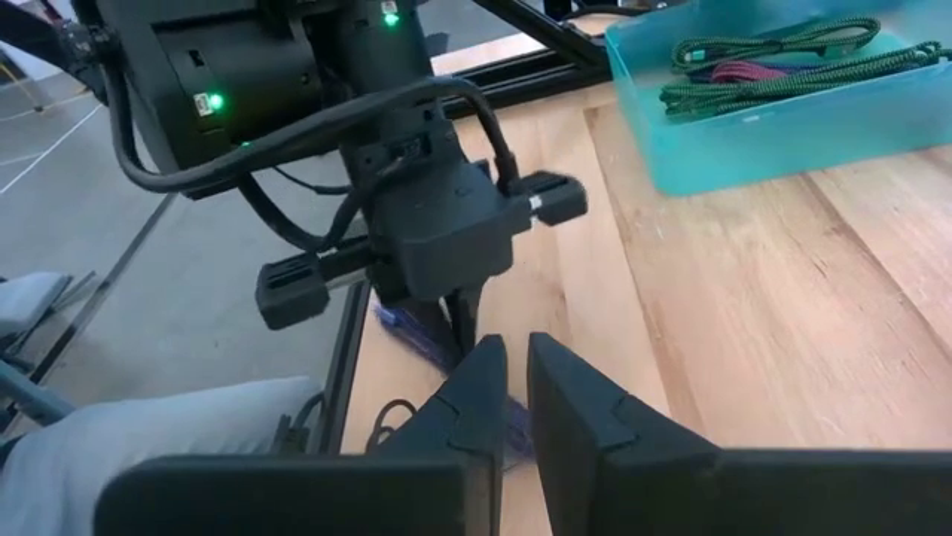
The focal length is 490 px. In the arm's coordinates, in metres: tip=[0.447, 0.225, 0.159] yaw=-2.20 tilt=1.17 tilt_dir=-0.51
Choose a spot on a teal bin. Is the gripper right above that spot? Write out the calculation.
Teal bin: at (884, 116)
Where the gripper would land: below the picture
Gap right in the picture: about 0.230 m
Gap up in the picture: about 0.228 m
Picture right, in the arm's axes = (cos(yaw), sin(yaw)) = (cos(-2.20), sin(-2.20)) = (-0.589, -0.808)
Picture up, in the arm's axes = (-sin(yaw), cos(yaw)) = (0.808, -0.589)
Move = gap right * picture right + gap up * picture up = 0.230 * (-0.589, -0.808) + 0.228 * (0.808, -0.589) = (0.049, -0.320) m
Goal = tip + move = (0.447, 0.225) + (0.049, -0.320) = (0.496, -0.095) m
Distance to move = sqrt(0.049^2 + (-0.320)^2) = 0.324 m
Lined up (within 0.02 m)? 0.324 >= 0.02, so no
